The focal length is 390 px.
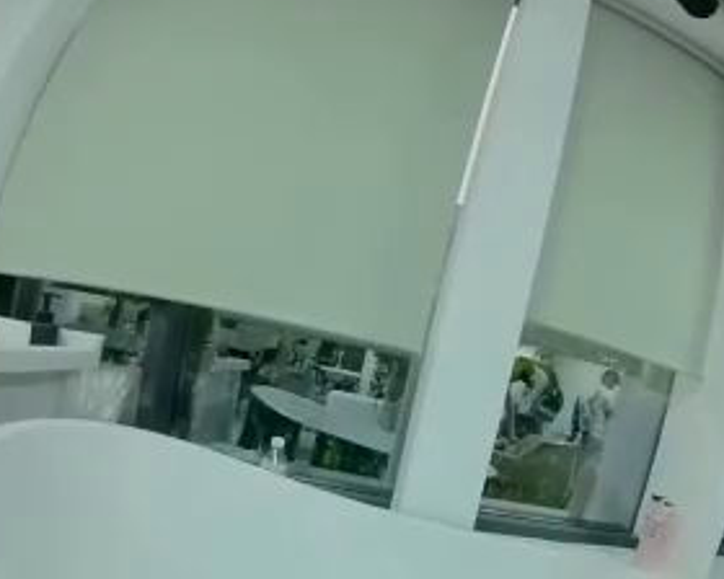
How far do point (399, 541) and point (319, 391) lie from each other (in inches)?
28.01

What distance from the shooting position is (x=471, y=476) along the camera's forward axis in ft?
2.830

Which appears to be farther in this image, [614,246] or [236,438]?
[236,438]

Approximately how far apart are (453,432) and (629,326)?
0.707 metres

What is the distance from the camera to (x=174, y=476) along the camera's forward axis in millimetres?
752

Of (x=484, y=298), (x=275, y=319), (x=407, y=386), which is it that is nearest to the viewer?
(x=484, y=298)

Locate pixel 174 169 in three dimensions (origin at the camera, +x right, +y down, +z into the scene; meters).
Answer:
(-0.551, -0.373, 1.209)

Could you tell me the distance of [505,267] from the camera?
0.983 m

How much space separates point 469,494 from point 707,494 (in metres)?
0.857

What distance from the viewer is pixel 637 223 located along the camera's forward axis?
1.155 m

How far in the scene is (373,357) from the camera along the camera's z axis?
141.0cm

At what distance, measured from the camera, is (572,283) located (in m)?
1.111

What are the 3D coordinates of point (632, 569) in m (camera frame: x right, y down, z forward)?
(0.860, 0.859, 0.825)

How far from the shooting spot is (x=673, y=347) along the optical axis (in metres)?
1.062

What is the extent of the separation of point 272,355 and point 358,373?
0.315 m

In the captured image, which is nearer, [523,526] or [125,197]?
[523,526]

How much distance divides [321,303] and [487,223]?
483mm

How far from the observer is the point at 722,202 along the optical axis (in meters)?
1.179

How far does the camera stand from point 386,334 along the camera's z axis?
3.545 feet

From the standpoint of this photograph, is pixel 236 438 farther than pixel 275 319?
Yes

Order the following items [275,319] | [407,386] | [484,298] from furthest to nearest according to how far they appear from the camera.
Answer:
[407,386]
[275,319]
[484,298]

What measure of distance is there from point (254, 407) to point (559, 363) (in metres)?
1.133

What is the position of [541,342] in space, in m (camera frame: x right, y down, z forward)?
(0.612, 0.157, 1.257)
